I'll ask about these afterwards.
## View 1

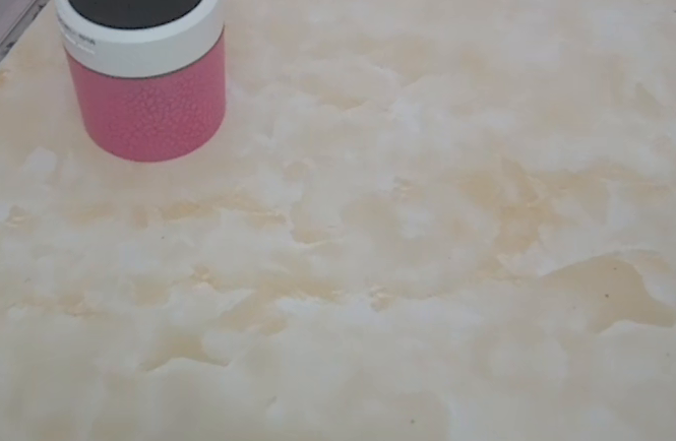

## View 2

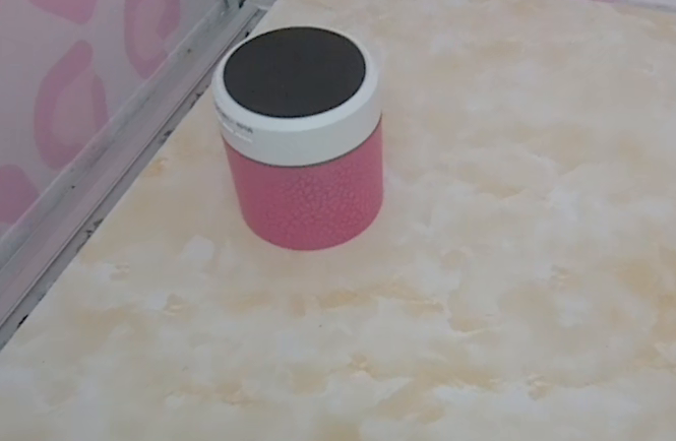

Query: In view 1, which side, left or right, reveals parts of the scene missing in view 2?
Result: right
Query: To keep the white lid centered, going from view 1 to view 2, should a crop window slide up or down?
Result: down
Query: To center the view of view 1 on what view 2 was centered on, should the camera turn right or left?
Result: left
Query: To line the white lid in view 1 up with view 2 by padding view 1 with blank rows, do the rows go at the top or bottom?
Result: top
